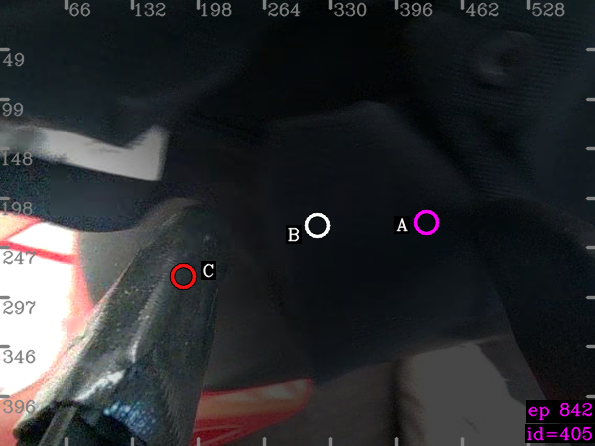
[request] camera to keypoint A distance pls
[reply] 4.2 in
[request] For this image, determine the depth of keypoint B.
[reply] 4.2 in
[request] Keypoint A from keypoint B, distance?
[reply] 1.1 in
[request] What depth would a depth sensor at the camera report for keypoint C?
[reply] 2.7 in
